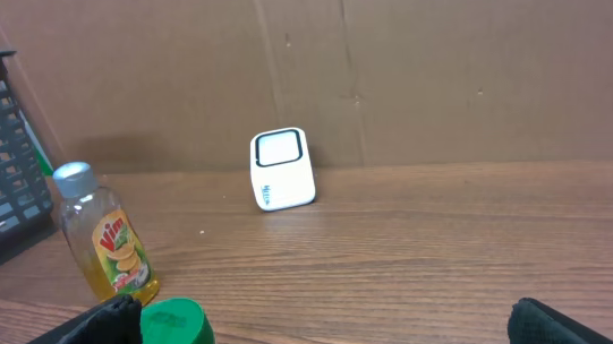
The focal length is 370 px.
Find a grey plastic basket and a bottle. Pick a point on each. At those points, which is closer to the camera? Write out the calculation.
Grey plastic basket: at (14, 204), depth ≈ 53.6 cm
Bottle: at (107, 249), depth ≈ 36.8 cm
Depths: 36.8 < 53.6
Closer to the camera: bottle
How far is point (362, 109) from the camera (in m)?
0.613
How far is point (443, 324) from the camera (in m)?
0.317
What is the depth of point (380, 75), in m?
0.579
